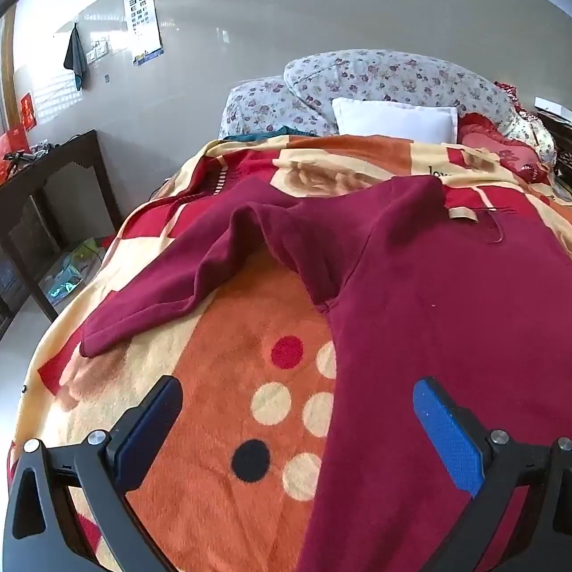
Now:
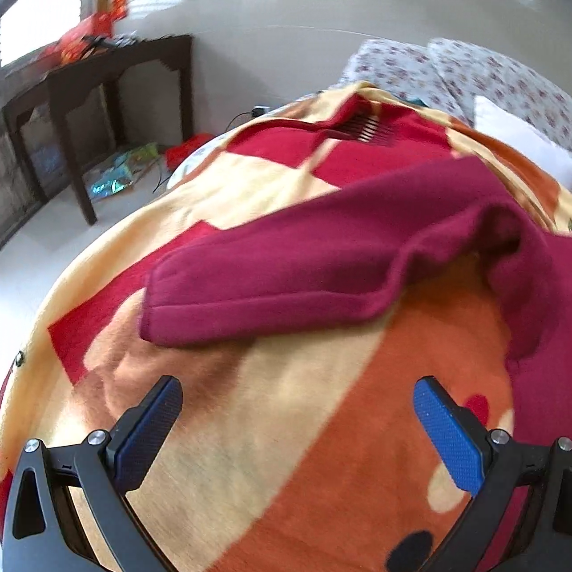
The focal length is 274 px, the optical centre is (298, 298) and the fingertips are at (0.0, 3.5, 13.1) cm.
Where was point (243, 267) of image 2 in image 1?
[123, 305]
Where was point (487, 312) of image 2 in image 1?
[292, 278]
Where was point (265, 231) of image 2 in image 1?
[139, 282]
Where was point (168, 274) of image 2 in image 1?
[90, 321]
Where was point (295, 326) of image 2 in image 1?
[148, 325]
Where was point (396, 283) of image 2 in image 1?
[196, 285]
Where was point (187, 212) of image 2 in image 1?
[104, 288]
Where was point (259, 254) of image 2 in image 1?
[133, 296]
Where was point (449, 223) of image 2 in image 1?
[224, 234]
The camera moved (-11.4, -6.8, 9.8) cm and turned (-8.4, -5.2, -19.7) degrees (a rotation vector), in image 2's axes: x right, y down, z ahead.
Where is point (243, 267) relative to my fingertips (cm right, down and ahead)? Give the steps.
Match in image 1: (123, 305)
Lens distortion: too large to triangulate
Depth ≈ 15.2 cm
Right of the camera = (x - centre x) · depth / focal length = (243 - 298) · 15.2 / 274 = -3.1 cm
Down from the camera = (y - centre y) · depth / focal length = (267 - 298) · 15.2 / 274 = -1.7 cm
Offset = (right, down, depth) - fingertips = (-3.1, -1.7, 15.2) - (0.0, 3.5, 13.1) = (-3.1, -5.2, 2.1) cm
Between the fingers? no
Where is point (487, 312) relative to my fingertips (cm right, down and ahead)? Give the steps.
Match in image 1: (292, 278)
Lens distortion: too large to triangulate
Depth ≈ 17.5 cm
Right of the camera ≈ 14.6 cm
Down from the camera ≈ 1.1 cm
Offset = (right, down, depth) - fingertips = (14.6, 1.1, 17.5) - (0.0, 3.5, 13.1) = (14.6, -2.4, 4.4) cm
Between the fingers? no
